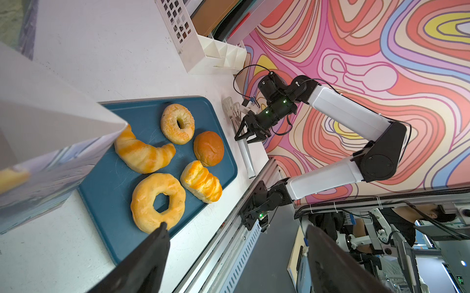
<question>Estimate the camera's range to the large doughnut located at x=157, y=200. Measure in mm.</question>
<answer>Around 331 mm.</answer>
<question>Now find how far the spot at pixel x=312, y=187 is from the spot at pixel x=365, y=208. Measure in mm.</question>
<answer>Around 451 mm.</answer>
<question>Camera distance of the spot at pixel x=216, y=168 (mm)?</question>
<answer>Around 485 mm.</answer>
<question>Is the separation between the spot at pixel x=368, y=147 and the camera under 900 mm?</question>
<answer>Yes.</answer>
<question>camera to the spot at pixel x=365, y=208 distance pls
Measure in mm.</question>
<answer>Around 720 mm.</answer>
